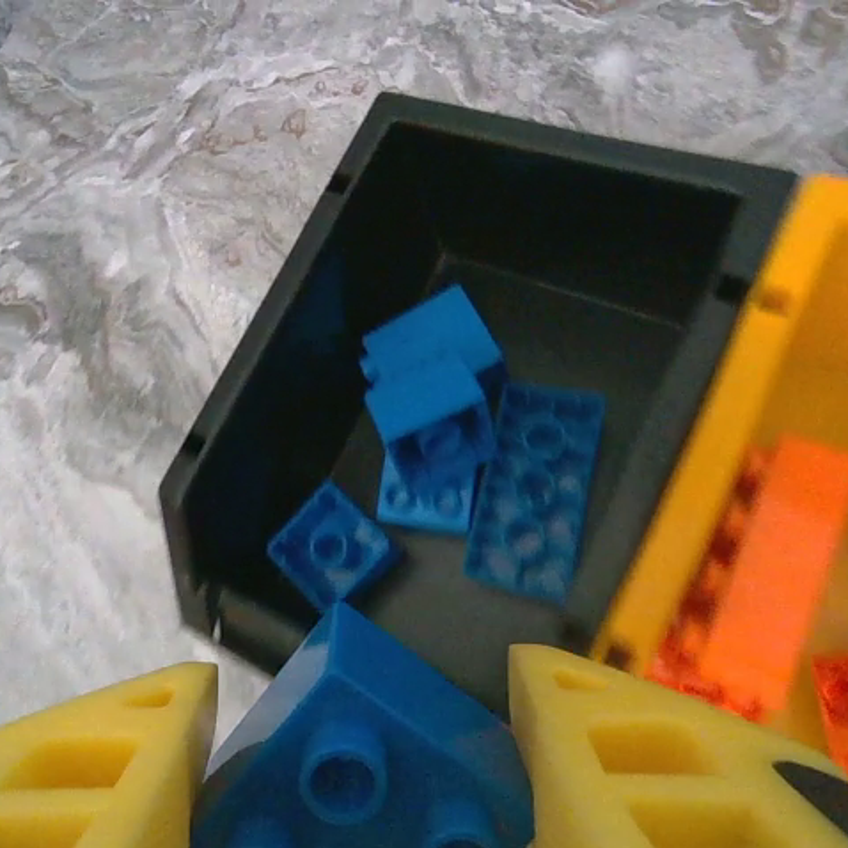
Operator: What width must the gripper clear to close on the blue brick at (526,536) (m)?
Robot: 0.032 meters
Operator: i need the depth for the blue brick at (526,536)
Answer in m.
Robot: 0.217 meters
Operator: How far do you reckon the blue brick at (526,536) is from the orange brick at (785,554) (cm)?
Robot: 7.1 centimeters
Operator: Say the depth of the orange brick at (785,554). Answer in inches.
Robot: 6.6 inches
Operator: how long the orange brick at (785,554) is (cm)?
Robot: 6.5 centimeters
